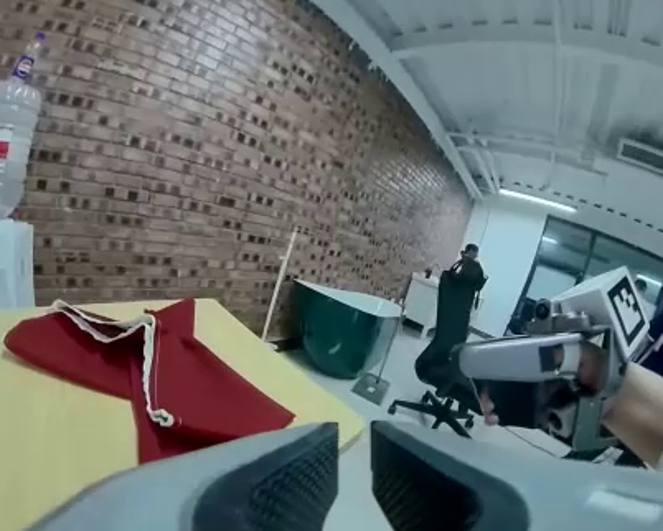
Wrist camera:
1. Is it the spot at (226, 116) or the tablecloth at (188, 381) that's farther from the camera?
The more distant is the spot at (226, 116).
